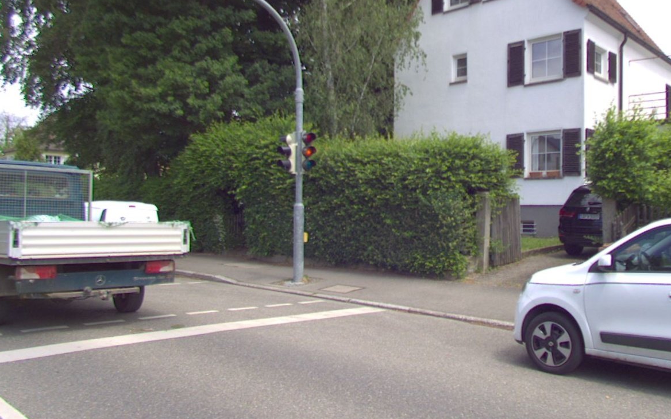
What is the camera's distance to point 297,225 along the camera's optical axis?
14.8m

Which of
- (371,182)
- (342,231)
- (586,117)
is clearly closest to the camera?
(371,182)

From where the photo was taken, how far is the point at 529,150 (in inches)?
671

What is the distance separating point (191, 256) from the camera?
703cm

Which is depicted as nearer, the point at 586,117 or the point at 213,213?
the point at 586,117

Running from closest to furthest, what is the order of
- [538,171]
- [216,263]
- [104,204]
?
1. [216,263]
2. [104,204]
3. [538,171]

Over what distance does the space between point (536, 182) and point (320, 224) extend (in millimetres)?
7028

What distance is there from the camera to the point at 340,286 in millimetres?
11862

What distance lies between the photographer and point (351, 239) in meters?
13.3

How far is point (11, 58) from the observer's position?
28.7 meters

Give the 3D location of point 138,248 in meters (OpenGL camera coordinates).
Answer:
(-2.11, -0.41, -6.58)

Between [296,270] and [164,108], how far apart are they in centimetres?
682

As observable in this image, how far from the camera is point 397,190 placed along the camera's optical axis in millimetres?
12006

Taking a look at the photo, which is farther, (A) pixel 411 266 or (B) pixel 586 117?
(B) pixel 586 117

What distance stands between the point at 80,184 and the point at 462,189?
268 inches

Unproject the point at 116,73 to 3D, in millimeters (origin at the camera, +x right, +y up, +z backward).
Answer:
(-6872, 4244, -19201)

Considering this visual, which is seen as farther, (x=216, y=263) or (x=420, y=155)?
(x=420, y=155)

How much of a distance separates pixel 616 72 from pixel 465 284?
1055 cm

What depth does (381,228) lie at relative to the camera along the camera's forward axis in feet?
41.4

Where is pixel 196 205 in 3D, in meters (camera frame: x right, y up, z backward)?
(-4.26, 0.15, -18.56)

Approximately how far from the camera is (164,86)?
1776 cm

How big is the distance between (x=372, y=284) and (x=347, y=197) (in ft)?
8.00

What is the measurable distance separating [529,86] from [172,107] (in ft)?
35.3
